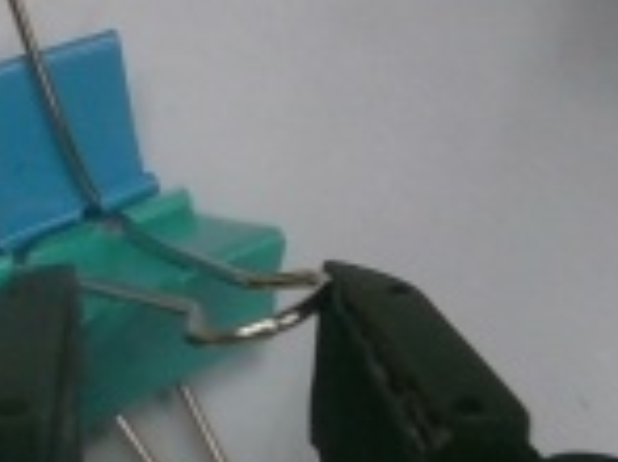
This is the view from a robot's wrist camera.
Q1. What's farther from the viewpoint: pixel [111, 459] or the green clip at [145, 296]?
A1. Pixel [111, 459].

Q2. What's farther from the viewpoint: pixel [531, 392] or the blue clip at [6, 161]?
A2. Pixel [531, 392].

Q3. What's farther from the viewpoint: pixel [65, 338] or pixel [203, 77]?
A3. Pixel [203, 77].

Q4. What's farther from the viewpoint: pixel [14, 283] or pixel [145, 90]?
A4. Pixel [145, 90].

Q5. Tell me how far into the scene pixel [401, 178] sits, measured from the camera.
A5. 7 in.

